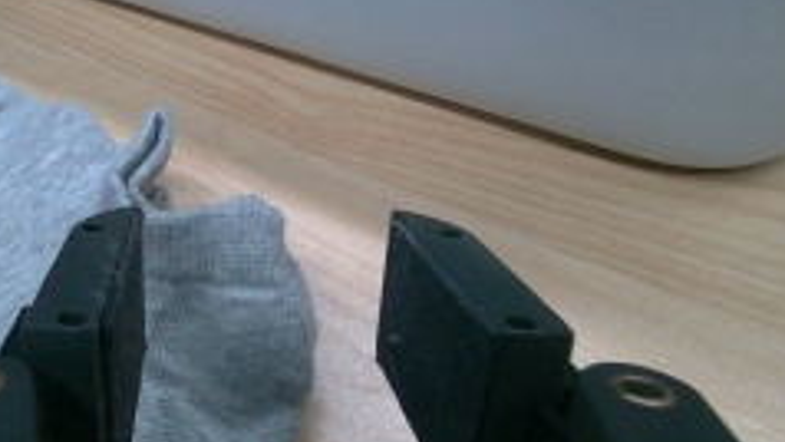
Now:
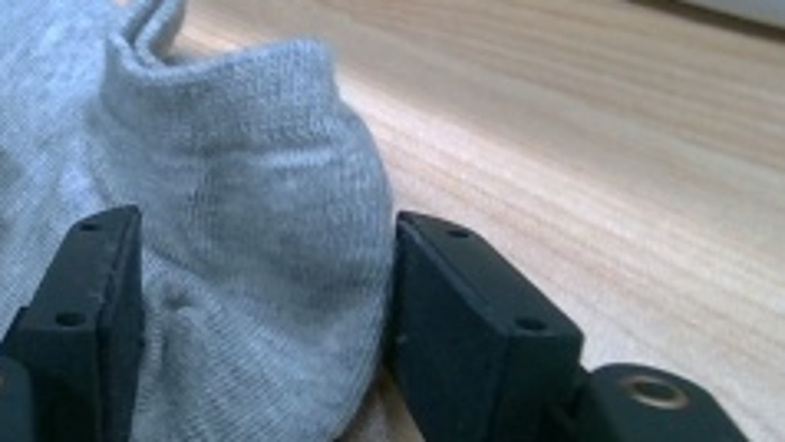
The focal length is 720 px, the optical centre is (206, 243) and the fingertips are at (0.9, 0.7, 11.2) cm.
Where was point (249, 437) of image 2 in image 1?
out of view
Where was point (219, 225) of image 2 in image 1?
[175, 340]
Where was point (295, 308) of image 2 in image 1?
[228, 414]
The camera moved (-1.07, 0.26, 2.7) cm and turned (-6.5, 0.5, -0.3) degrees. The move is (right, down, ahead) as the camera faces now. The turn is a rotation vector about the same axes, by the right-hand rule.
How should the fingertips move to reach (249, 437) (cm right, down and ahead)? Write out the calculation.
Same point in image 1: out of view, so can't triangulate
Depth ≈ 9.1 cm
Right of the camera = (x - centre x) * depth / focal length = (249 - 206) * 9.1 / 720 = 0.5 cm
Down from the camera = (y - centre y) * depth / focal length = (437 - 243) * 9.1 / 720 = 2.5 cm
Offset = (right, down, depth) - fingertips = (0.5, 2.5, 9.1) - (0.9, 0.7, 11.2) = (-0.4, 1.8, -2.1) cm
Is that point where the fingertips would close? maybe
